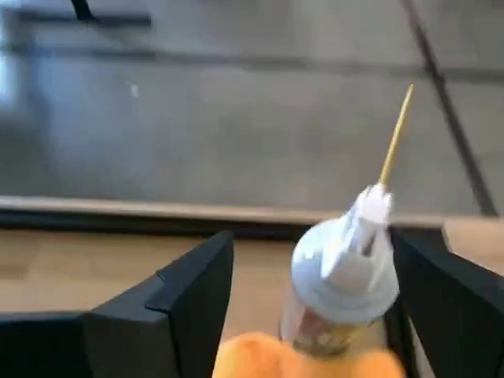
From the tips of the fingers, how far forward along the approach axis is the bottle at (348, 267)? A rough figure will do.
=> Approximately 0.06 meters.
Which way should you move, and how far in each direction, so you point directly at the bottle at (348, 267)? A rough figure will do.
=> Right by 0.02 meters, then down by 0.05 meters.
